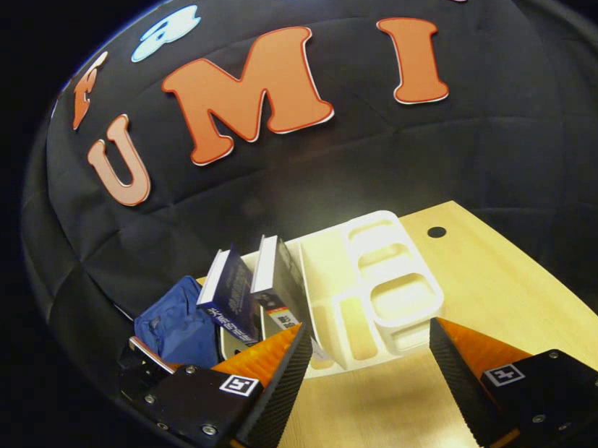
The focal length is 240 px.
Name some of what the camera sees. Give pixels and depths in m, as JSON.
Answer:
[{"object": "black cloth wall", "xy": [474, 162], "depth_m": 0.577}, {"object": "schoolbag", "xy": [177, 325], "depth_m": 0.511}, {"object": "wooden table", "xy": [517, 300], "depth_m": 0.281}]

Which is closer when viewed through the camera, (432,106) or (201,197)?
(432,106)

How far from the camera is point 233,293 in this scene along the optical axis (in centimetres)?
36.1

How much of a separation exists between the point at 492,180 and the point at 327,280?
0.676 m

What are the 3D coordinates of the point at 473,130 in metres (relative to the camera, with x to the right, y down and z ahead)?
(0.510, -0.340, 0.510)

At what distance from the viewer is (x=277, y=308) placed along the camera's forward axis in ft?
0.972

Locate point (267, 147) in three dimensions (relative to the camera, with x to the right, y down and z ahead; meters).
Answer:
(-0.088, -0.220, 0.566)

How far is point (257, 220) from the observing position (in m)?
0.708

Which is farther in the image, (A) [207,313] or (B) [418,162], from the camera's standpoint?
(B) [418,162]

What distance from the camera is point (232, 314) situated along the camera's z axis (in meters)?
0.321

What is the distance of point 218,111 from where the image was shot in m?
0.497

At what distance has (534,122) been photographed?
0.383 meters

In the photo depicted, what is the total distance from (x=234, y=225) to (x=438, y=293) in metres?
0.608

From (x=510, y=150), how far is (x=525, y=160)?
0.075 m

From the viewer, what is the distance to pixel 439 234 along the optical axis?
0.566 meters

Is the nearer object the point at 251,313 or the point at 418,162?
the point at 251,313

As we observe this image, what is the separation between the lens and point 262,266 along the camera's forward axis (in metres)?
0.337

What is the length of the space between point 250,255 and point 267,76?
0.468 meters
